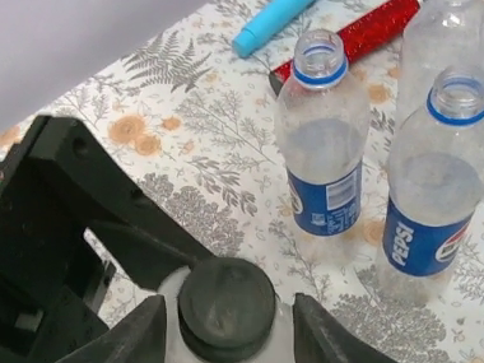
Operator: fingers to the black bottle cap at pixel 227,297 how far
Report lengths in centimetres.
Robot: 0.5 centimetres
